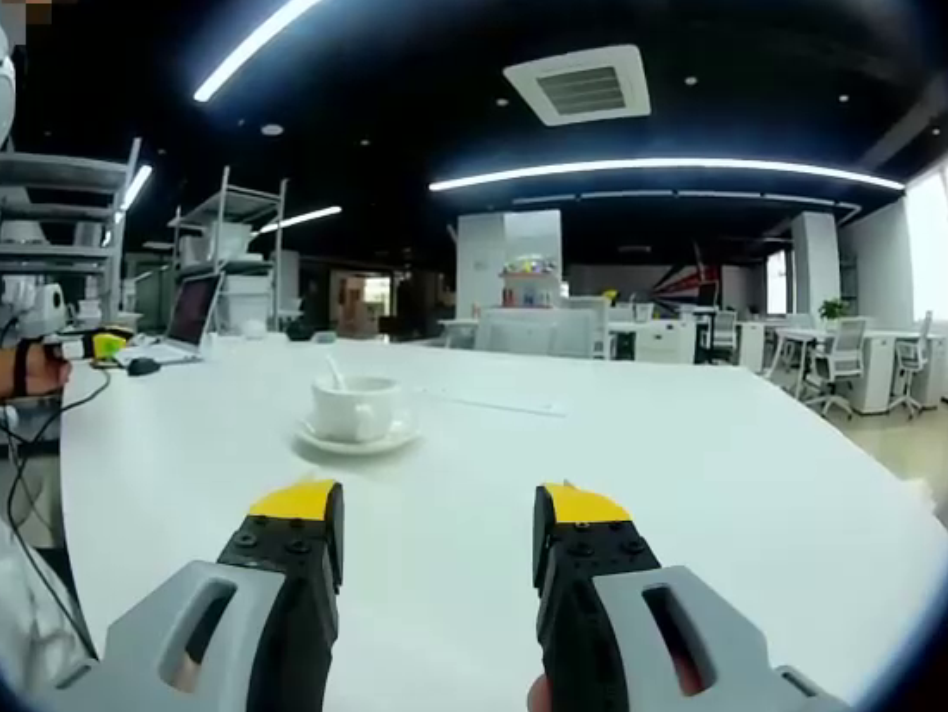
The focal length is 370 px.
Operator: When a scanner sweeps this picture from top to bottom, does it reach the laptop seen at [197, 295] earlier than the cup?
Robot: Yes
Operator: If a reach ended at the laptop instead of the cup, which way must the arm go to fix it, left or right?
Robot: Right
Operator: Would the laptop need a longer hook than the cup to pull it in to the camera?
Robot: Yes
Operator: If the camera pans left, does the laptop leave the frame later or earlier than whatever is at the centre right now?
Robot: Later
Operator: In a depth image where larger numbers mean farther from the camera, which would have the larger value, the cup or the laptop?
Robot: The laptop
